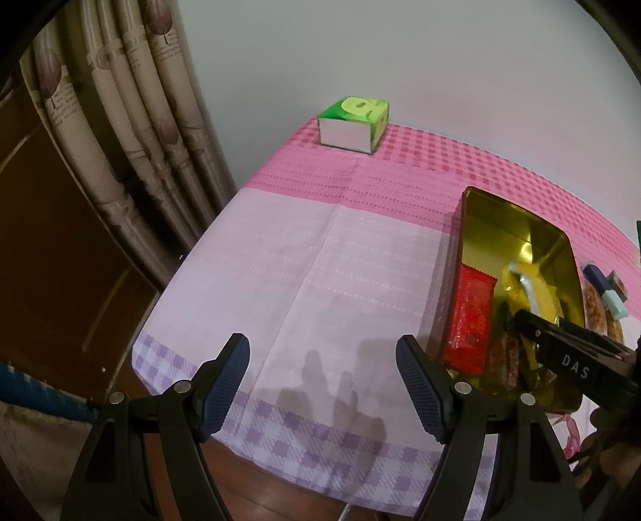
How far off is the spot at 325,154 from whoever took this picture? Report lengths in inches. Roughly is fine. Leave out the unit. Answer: 15
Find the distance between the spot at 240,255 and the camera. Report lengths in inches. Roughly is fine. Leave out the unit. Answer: 11
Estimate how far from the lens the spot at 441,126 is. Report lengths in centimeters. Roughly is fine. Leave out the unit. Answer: 40
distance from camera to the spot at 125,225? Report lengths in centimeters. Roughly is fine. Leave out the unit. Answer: 48
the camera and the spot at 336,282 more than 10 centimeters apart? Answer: Yes
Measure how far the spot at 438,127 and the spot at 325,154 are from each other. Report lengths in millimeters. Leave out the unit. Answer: 264
